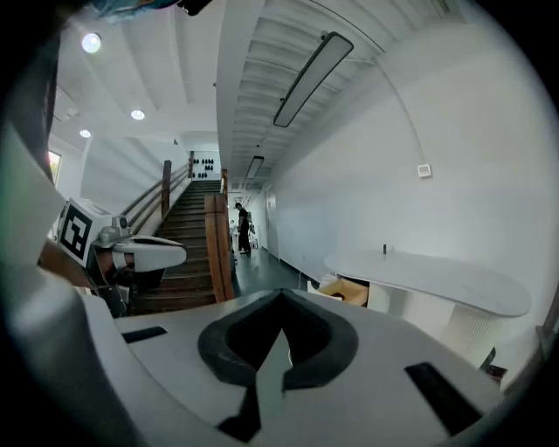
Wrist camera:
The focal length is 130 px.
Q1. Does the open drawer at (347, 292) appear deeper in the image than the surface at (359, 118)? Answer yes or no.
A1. no

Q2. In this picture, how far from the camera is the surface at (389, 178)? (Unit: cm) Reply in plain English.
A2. The camera sees the surface at (389, 178) at a depth of 86.9 cm.

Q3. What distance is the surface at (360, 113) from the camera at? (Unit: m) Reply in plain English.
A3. The surface at (360, 113) has a depth from the camera of 0.990 m.

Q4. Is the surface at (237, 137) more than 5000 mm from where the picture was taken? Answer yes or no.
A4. no

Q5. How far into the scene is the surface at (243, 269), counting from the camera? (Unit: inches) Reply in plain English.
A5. From where the picture was taken, the surface at (243, 269) is about 111.8 in away.

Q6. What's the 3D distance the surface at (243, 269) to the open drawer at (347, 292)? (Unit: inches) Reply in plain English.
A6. The straight-line distance between the surface at (243, 269) and the open drawer at (347, 292) is 98.8 in.

